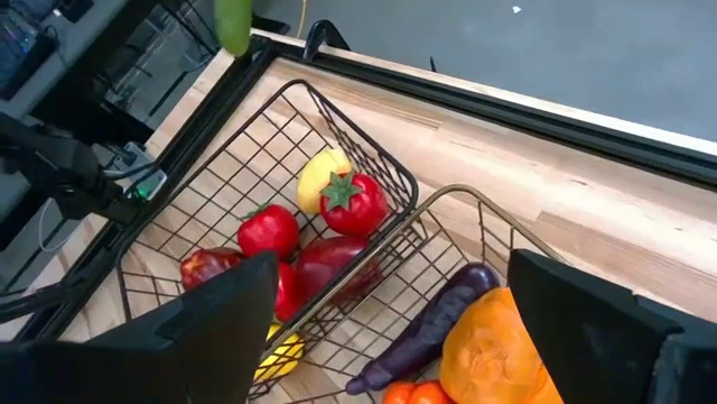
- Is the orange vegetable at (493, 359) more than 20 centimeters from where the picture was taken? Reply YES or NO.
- YES.
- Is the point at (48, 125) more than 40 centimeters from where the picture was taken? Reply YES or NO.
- YES.
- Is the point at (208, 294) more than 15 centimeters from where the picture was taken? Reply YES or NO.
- NO.
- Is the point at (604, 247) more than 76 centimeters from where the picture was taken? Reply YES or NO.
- NO.
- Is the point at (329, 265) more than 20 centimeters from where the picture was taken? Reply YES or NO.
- YES.
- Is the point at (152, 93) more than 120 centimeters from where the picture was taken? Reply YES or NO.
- YES.
